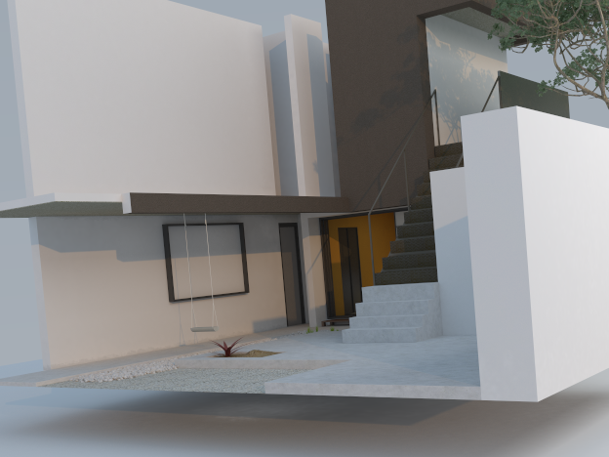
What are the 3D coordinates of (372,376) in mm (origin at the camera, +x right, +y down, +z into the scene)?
(659, 1432, 8273)

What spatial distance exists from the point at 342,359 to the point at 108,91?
6244 millimetres

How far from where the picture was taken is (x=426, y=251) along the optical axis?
12.7 metres

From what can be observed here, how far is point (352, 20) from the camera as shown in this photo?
15.1 metres

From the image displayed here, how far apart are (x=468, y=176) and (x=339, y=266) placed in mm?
9753

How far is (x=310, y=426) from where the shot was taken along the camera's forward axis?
992 centimetres

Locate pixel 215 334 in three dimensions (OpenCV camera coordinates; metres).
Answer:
(-1.56, 1.85, 14.99)

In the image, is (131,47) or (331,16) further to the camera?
(331,16)

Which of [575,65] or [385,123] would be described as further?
[385,123]

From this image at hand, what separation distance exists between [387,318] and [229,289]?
4.47 m

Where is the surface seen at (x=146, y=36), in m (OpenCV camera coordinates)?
(-2.58, -3.12, 14.38)

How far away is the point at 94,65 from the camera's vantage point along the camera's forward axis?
13408 mm

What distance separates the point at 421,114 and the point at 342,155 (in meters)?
1.67

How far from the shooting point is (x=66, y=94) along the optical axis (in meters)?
12.9

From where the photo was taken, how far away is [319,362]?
1008 cm

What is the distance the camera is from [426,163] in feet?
46.9

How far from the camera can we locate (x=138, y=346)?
1353cm

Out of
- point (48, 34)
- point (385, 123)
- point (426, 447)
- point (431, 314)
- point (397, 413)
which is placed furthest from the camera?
point (385, 123)

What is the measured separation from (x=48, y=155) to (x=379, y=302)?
5196 mm

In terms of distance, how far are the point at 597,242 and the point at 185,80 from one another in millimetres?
8699

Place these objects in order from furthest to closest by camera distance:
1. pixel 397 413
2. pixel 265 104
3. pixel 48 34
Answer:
pixel 265 104 > pixel 48 34 > pixel 397 413

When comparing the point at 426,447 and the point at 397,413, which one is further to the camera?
the point at 397,413

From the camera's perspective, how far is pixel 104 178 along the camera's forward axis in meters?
13.3
